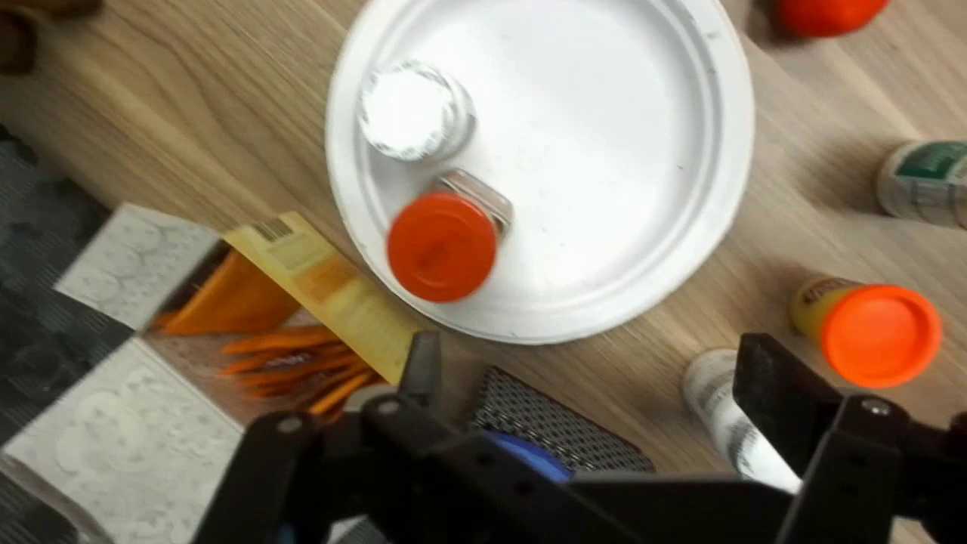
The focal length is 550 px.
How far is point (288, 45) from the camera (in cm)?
30.2
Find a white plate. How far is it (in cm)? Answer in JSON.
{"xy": [606, 81], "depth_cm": 29.5}
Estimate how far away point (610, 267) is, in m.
0.32
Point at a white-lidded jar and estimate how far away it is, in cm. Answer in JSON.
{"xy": [418, 115], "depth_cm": 22.4}
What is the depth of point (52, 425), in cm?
23.9
